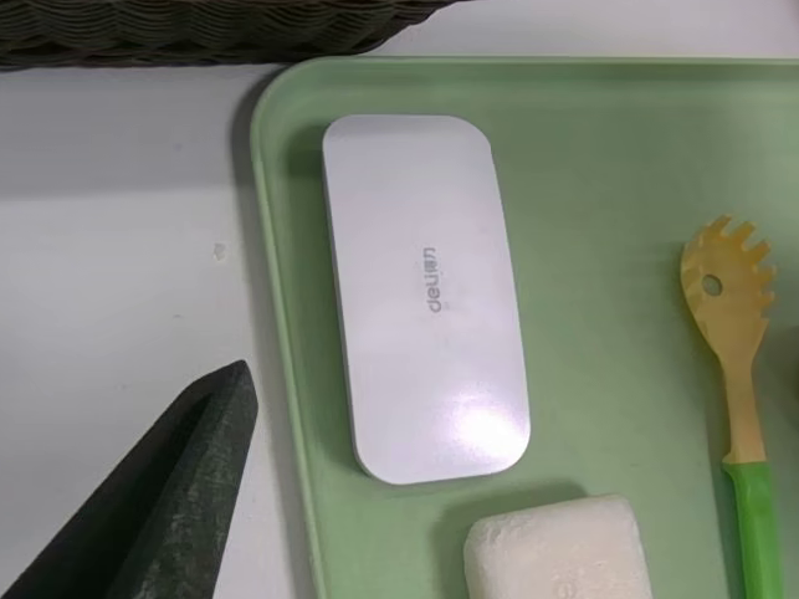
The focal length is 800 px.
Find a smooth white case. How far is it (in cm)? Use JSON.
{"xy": [433, 346], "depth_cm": 26.9}
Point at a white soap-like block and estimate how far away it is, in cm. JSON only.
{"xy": [554, 557], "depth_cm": 27.1}
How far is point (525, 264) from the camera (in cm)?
31.9
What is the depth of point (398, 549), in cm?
28.5
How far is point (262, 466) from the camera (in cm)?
28.0
